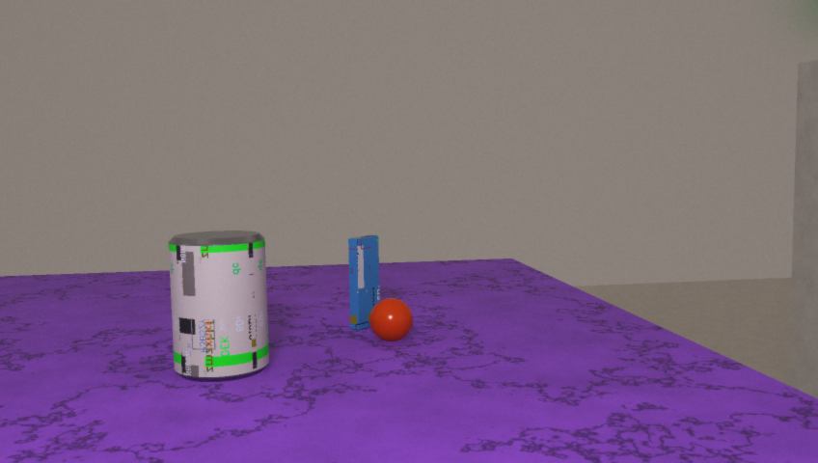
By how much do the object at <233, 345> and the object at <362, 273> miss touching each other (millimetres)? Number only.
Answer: 132
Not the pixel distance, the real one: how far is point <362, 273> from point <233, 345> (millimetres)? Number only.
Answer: 197
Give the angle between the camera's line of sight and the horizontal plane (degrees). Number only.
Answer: 5
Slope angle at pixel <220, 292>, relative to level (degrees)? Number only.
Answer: 90
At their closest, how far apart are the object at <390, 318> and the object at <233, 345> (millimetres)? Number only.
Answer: 105
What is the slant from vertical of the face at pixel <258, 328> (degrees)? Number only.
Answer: 0
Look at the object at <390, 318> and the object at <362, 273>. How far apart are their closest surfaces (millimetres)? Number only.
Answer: 37
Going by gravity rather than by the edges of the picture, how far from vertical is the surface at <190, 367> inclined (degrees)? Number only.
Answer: 0
